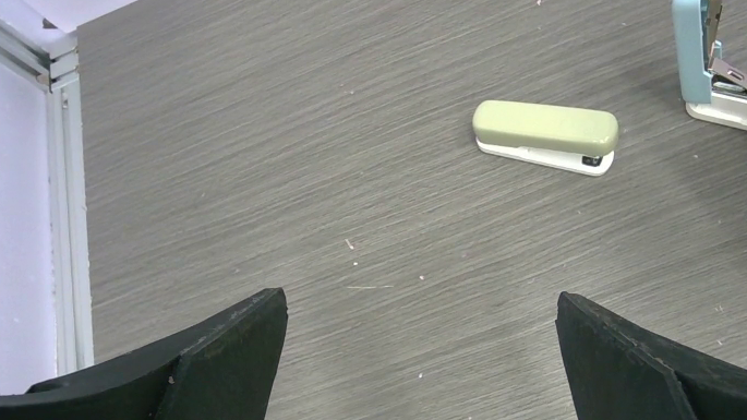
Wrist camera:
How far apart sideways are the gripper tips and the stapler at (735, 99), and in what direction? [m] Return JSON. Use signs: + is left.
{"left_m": -0.220}
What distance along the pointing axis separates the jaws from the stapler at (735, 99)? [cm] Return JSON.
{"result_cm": 20.6}
